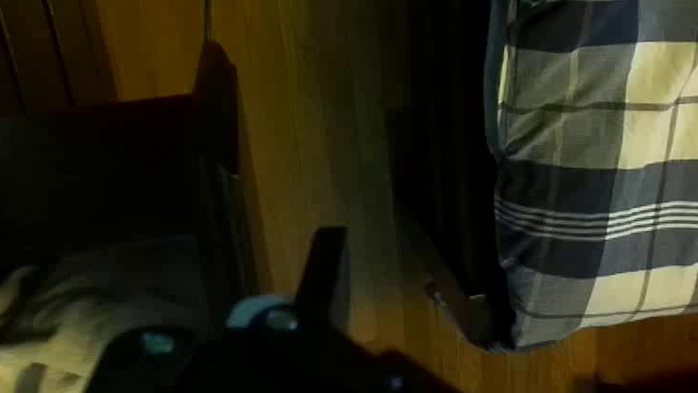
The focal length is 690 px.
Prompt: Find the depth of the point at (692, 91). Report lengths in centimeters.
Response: 81.7

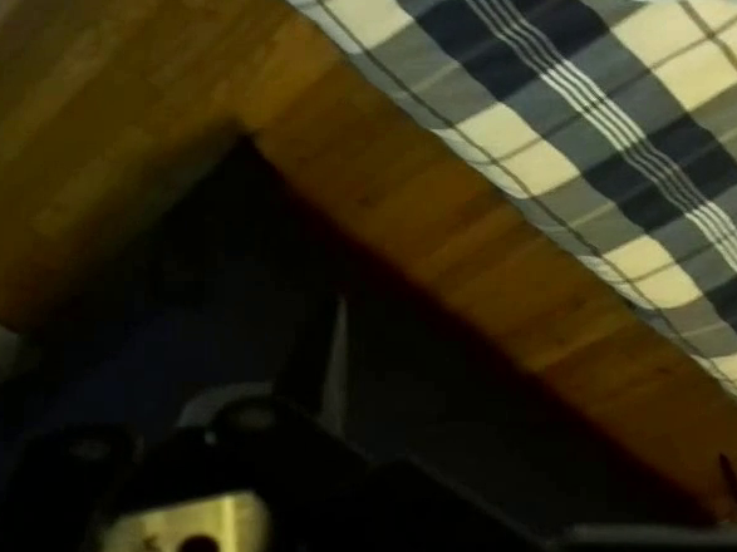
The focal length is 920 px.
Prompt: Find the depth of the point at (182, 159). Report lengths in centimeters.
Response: 197.2

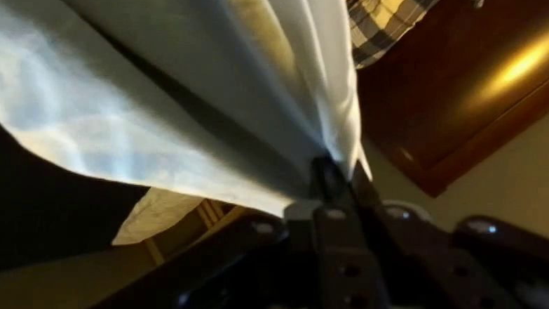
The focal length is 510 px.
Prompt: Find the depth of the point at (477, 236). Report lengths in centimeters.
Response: 12.0

